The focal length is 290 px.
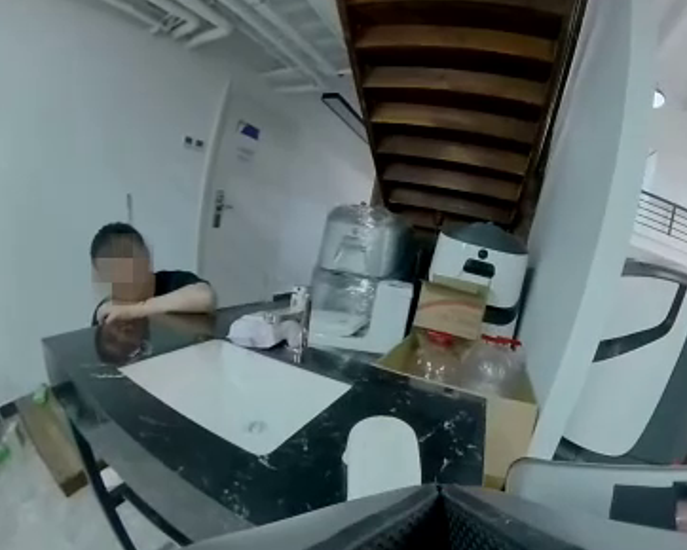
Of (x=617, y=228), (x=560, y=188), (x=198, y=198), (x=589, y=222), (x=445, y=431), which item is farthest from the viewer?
(x=198, y=198)

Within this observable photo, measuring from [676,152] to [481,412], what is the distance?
702.6 cm

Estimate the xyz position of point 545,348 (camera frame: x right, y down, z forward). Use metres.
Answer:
(0.733, 0.245, 0.856)

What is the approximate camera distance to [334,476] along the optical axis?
0.318 meters

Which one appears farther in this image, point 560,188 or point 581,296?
point 560,188

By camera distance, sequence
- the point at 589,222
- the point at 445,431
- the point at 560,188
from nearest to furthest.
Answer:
the point at 445,431, the point at 589,222, the point at 560,188

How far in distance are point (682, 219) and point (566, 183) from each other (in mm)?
6818

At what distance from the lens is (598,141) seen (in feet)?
2.557

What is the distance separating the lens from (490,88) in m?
1.546

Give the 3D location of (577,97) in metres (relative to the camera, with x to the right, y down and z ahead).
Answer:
(1.279, -1.189, 1.308)

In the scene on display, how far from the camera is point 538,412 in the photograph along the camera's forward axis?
27.49 inches

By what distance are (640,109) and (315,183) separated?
3.573 metres

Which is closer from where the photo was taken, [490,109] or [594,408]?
[594,408]

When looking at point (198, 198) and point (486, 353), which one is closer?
point (486, 353)

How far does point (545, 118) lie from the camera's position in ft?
4.805

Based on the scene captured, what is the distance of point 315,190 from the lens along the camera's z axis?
390.0 cm

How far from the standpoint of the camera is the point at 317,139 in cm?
368.4

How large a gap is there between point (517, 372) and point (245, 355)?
3.317ft

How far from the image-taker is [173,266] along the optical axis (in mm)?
2465

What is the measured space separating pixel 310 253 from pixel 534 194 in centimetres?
280.5

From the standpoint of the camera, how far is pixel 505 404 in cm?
71.6

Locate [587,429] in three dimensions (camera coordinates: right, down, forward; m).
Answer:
(0.955, 0.593, 0.756)

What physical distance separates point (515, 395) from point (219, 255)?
2790 millimetres
